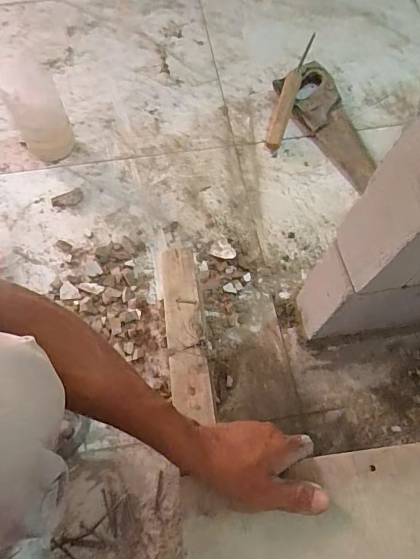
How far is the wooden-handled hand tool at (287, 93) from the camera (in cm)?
81.4
